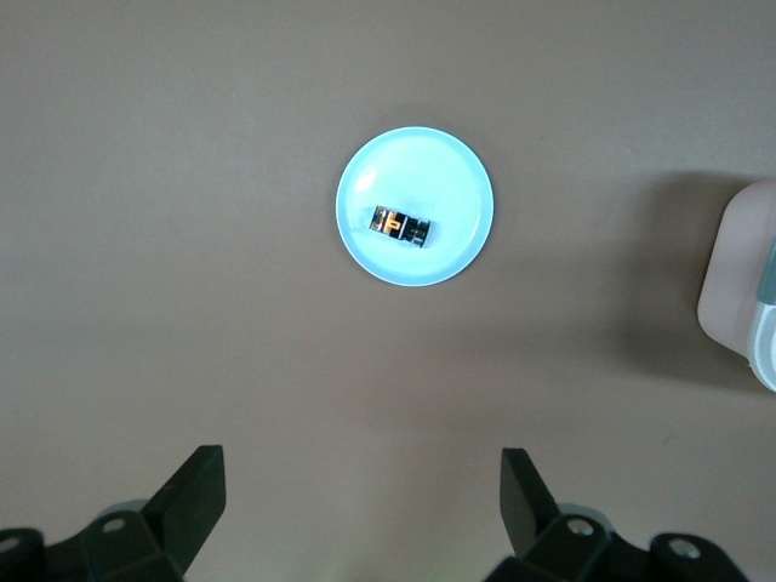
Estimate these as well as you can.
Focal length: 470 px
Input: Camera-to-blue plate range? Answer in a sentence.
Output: The camera is separated from the blue plate by 56.1 cm.
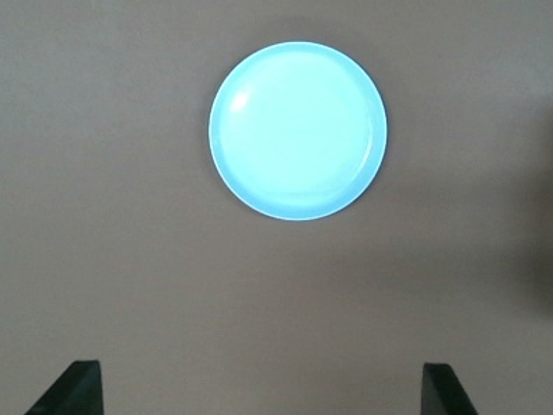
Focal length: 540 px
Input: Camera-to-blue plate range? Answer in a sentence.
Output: The camera is separated from the blue plate by 58.0 cm.
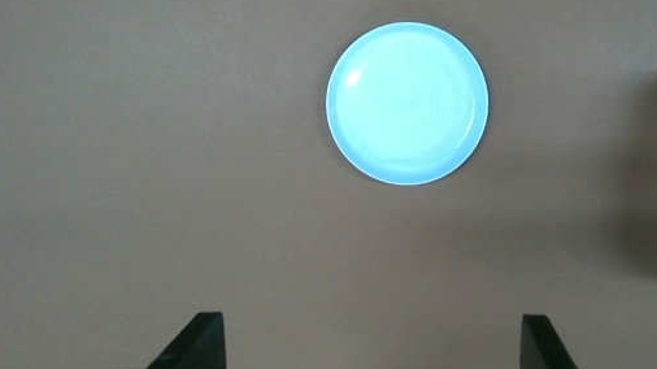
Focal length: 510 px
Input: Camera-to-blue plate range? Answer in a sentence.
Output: The camera is separated from the blue plate by 59.0 cm.
